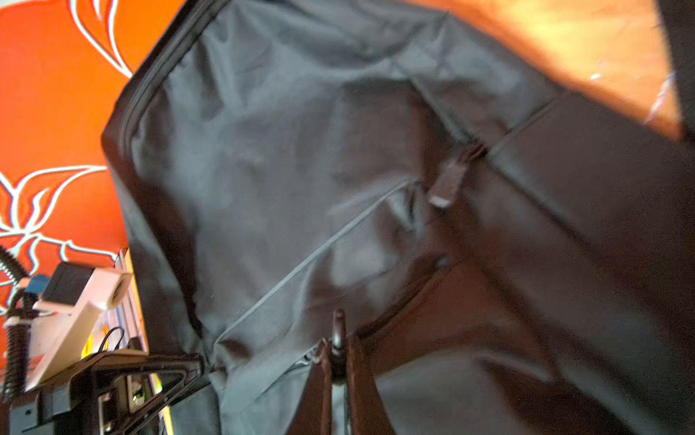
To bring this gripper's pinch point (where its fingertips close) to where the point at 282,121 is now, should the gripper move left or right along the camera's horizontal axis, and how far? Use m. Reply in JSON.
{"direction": "left", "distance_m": 0.051}

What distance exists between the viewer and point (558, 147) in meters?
0.13

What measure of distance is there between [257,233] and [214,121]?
11.8 centimetres

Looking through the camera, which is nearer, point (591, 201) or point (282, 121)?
point (591, 201)

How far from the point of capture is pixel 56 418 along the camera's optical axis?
17.6 centimetres

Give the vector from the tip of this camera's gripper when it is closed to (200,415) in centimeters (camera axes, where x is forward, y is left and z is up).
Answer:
(13.4, 13.1, -13.0)

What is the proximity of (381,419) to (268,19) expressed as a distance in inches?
10.03

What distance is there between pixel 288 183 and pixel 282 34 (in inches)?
4.66

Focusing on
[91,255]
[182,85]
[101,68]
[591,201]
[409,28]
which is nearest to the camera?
[591,201]

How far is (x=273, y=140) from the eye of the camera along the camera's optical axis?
0.721ft

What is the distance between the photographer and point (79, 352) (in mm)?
197

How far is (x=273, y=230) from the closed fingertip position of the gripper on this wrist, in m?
0.13

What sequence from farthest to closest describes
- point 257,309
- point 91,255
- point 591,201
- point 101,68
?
point 91,255
point 101,68
point 257,309
point 591,201

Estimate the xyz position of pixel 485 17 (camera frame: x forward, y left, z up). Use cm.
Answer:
(16.5, -9.8, 12.2)

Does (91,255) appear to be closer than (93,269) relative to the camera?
No

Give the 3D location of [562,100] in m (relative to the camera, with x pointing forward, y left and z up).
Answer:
(0.138, -0.126, 0.059)

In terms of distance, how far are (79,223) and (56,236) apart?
0.124 ft

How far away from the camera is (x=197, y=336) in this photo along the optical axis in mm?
238

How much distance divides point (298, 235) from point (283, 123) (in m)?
0.10

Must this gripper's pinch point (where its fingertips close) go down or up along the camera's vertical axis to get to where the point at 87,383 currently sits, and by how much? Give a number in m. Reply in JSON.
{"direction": "down", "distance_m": 0.077}

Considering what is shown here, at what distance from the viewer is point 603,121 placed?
0.13m

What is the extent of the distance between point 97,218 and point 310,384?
0.64 metres

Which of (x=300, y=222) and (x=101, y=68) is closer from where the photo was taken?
(x=300, y=222)

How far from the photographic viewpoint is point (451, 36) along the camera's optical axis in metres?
0.17

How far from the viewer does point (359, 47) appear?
0.19 m

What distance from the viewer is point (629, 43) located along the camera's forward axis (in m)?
0.13

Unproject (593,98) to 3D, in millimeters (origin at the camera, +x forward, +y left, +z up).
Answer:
(132, -137, 57)
